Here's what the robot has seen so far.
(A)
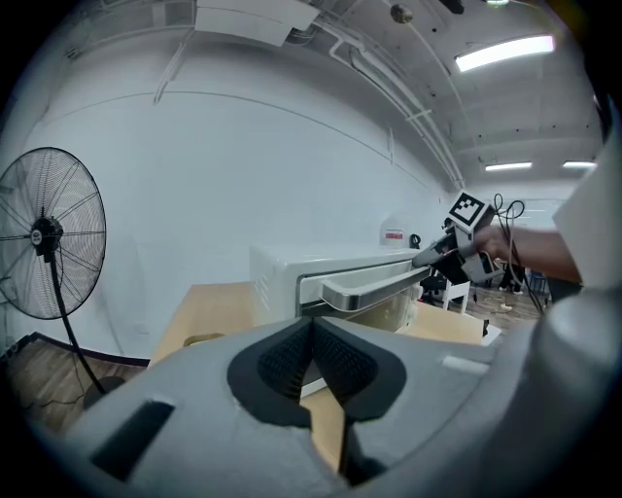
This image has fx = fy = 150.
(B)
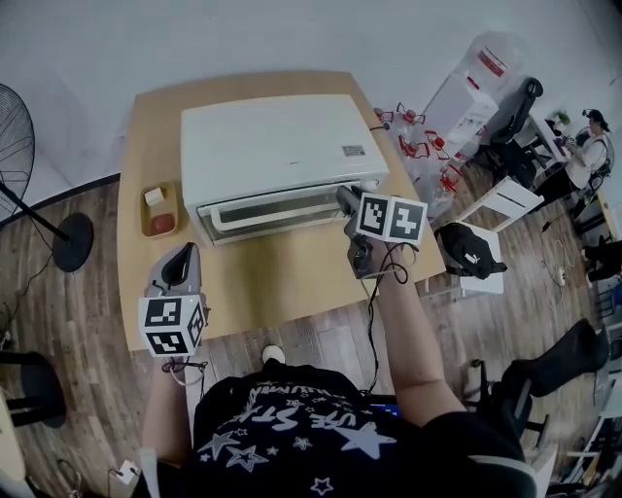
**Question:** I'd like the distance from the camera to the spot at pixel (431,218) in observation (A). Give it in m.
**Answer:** 2.52 metres

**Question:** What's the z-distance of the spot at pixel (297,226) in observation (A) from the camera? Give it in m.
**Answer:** 1.14 metres

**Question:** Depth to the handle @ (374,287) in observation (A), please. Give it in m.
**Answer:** 0.15 metres

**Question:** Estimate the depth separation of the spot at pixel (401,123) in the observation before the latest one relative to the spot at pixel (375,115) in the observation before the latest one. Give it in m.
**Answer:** 0.34 metres

